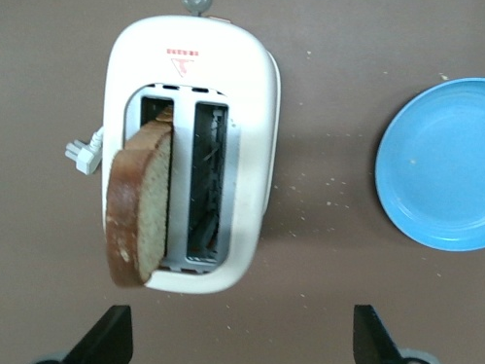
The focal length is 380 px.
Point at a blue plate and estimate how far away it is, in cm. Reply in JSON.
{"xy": [466, 171], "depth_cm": 43.7}
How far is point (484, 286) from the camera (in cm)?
47.5
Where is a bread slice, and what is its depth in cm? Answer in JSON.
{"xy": [138, 190], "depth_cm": 22.3}
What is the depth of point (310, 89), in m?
0.430
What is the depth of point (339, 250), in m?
0.471
